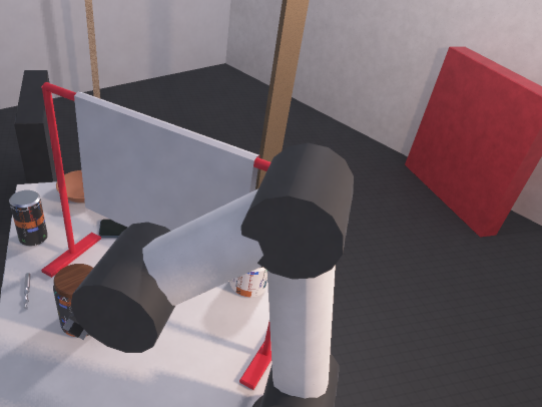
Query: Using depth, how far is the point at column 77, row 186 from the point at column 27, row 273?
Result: 34.8 cm
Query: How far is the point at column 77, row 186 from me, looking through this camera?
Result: 124.5 cm
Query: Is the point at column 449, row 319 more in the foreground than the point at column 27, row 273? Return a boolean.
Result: false
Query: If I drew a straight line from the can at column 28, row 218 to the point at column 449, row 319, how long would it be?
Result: 191.3 cm
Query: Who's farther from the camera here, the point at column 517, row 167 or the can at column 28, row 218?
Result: the point at column 517, row 167
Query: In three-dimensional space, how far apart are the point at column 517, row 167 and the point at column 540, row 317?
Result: 75.1 cm
